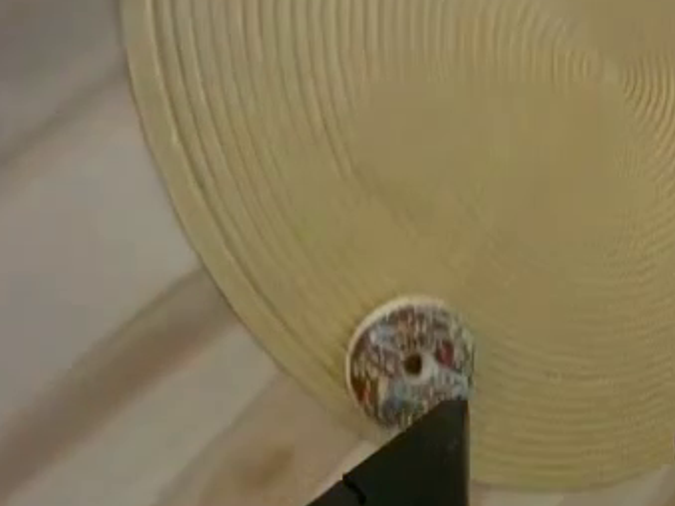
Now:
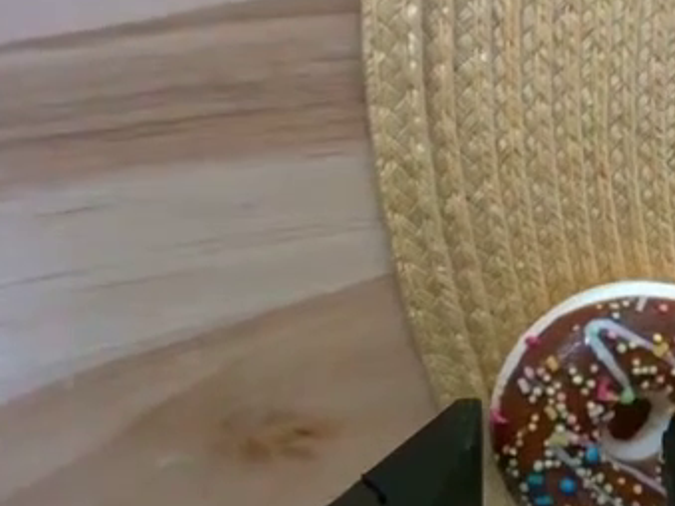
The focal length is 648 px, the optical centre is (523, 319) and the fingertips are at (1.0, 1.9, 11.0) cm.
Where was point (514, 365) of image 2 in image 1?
[351, 374]
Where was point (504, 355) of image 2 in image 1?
[344, 368]
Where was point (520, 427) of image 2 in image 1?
[368, 397]
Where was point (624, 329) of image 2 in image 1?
[385, 329]
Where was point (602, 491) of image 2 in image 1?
[417, 404]
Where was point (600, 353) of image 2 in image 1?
[380, 344]
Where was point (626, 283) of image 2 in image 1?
[378, 316]
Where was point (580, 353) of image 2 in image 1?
[372, 348]
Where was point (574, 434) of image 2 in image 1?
[387, 381]
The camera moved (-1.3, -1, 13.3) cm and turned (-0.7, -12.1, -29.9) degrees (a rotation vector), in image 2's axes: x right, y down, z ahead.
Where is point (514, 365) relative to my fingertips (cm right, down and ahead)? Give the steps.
In image 1: (351, 374)
Lens distortion: small
With the camera's turn undone = (351, 374) rotated by (0.7, 12.1, 29.9) degrees = (484, 309)
Disparity in y = 309 - 365 = -56 px
Pixels from centre = 309 - 319 = -10 px
Depth = (focal length × move down - pixels from centre × move ahead) / disparity = (648 × (-1) - (-10) × 13.3) / (-56) = (-648 - (-133)) / (-56) = -515 / (-56) = 9.2 cm
Right of the camera = (x - centre x) × depth / focal length = (514 - 523) × 9.2 / 648 = -0.1 cm
Down from the camera = (y - centre y) × depth / focal length = (365 - 319) × 9.2 / 648 = 0.7 cm
Offset = (right, down, depth) - fingertips = (-0.1, 0.7, 9.2) - (1.0, 1.9, 11.0) = (-1.1, -1.2, -1.8) cm
Would closing now pinch that exact spot? maybe
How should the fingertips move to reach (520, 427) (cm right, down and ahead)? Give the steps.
In image 1: (368, 397)
Lens distortion: small
With the camera's turn undone = (368, 397) rotated by (0.7, 12.1, 29.9) degrees = (486, 336)
Disparity in y = 336 - 427 = -91 px
Pixels from centre = 336 - 319 = 17 px
Depth = (focal length × move down - pixels from centre × move ahead) / disparity = (648 × (-1) - 17 × 13.3) / (-91) = (-648 - 226.1) / (-91) = -874.1 / (-91) = 9.6 cm
Right of the camera = (x - centre x) × depth / focal length = (520 - 523) × 9.6 / 648 = 0.0 cm
Down from the camera = (y - centre y) × depth / focal length = (427 - 319) × 9.6 / 648 = 1.6 cm
Offset = (right, down, depth) - fingertips = (0.0, 1.6, 9.6) - (1.0, 1.9, 11.0) = (-1.0, -0.3, -1.4) cm
Would closing now pinch that exact spot? yes
